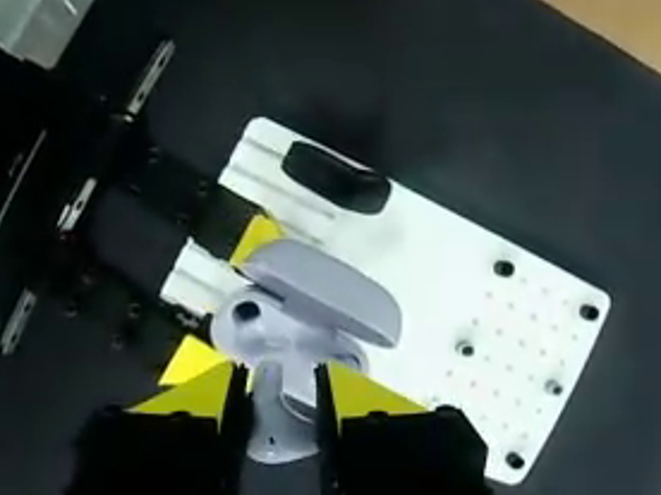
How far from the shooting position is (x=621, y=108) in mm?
353

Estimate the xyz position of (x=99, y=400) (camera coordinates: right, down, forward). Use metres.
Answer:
(-0.162, 0.114, 0.325)

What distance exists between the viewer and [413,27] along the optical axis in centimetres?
34.5

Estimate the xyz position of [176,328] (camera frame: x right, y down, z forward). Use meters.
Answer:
(-0.049, 0.027, 0.155)

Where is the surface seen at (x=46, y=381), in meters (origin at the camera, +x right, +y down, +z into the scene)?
(-0.205, 0.105, 0.322)

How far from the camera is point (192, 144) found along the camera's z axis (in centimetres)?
33.3

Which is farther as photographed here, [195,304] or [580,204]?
[580,204]

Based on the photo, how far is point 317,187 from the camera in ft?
1.014

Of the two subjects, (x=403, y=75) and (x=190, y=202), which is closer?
(x=190, y=202)

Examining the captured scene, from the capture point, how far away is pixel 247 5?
0.338m

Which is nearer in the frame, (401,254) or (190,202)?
(190,202)

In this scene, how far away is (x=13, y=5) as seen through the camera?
12.98 inches

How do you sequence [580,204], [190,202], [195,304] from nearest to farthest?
[190,202], [195,304], [580,204]

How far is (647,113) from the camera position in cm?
35.5

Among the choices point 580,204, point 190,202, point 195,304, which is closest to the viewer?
point 190,202

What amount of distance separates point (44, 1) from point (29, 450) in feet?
1.087

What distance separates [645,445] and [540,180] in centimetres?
25.2

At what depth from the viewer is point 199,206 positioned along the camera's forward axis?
15.5 cm

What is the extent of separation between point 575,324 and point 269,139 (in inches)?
10.12

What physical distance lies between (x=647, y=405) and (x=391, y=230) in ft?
0.888

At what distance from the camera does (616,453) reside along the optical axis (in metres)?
0.347

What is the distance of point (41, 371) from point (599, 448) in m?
0.432

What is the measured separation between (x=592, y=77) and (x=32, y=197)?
39.1 centimetres
